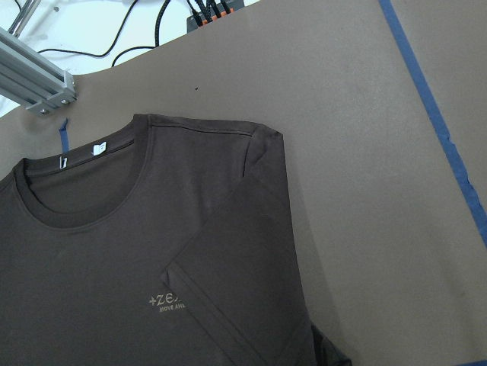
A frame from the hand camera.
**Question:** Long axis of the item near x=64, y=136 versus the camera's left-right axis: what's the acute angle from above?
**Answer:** 83°

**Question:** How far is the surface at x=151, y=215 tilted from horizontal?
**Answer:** 0°

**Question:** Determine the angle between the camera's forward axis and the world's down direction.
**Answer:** 23°

